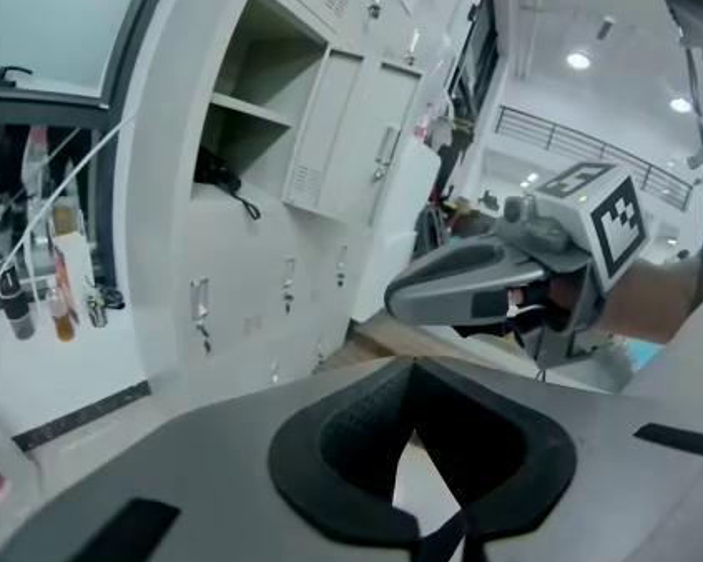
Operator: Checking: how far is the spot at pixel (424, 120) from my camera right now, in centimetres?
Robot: Maybe 109.9 centimetres.
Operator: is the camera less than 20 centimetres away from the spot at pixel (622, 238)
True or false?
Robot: true
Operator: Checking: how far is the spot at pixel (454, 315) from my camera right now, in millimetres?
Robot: Close to 152 millimetres.
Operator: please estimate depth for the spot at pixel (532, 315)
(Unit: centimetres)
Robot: The spot at pixel (532, 315) sits about 15.8 centimetres away.
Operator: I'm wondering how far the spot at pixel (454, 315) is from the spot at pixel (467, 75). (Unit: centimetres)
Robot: My estimate is 445.7 centimetres.
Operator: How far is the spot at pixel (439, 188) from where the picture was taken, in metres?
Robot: Around 1.942 metres.
